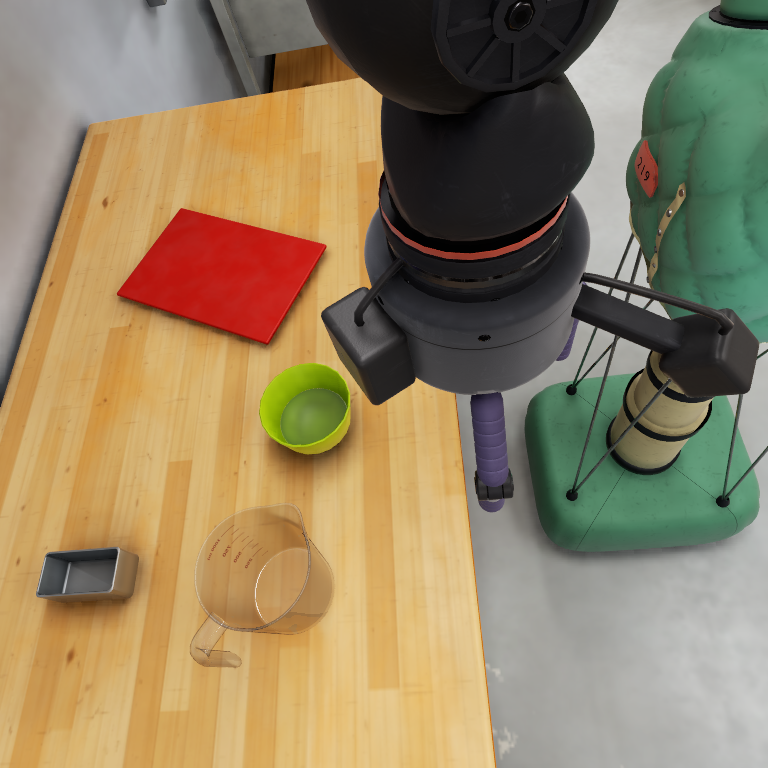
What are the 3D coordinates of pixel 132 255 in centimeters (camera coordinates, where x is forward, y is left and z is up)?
(101.3, 44.0, 22.5)

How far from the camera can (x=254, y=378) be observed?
2.794ft

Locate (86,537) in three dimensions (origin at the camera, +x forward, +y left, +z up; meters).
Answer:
(0.773, 0.397, -0.205)

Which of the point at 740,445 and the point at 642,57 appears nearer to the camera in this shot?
the point at 740,445

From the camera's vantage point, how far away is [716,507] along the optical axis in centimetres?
136.9

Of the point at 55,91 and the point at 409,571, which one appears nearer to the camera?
the point at 409,571

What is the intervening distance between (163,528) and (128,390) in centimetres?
23.4

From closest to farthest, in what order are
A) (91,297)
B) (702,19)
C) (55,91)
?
(702,19)
(91,297)
(55,91)

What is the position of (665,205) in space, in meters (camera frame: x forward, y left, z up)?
(0.716, -0.348, 0.221)

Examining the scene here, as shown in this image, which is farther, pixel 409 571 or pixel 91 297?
pixel 91 297

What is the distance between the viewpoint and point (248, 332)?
876 mm

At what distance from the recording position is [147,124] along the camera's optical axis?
1.187 meters

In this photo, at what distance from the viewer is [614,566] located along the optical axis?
152.7 cm

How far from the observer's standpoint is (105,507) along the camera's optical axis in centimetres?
79.0

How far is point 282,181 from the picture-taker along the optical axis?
1.043 m

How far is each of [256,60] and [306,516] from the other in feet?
8.184

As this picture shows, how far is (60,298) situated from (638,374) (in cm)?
118.2

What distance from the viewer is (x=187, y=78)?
70.72 inches

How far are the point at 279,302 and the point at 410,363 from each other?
2.297 ft

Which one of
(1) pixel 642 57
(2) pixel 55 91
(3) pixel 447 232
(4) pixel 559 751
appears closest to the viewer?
(3) pixel 447 232

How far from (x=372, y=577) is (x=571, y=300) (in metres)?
0.556

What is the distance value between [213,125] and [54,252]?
39.1cm

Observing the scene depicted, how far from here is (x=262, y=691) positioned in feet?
2.136
